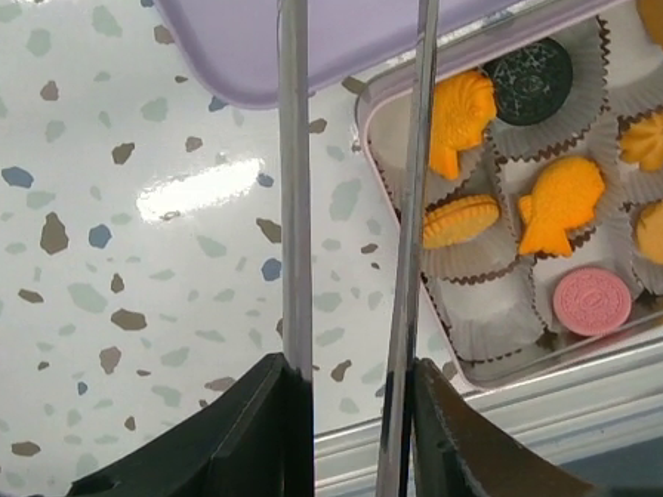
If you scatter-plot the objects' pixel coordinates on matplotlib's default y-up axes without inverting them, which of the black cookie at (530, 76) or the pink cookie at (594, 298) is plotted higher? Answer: the pink cookie
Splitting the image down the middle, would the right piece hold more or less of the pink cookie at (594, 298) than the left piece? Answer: more
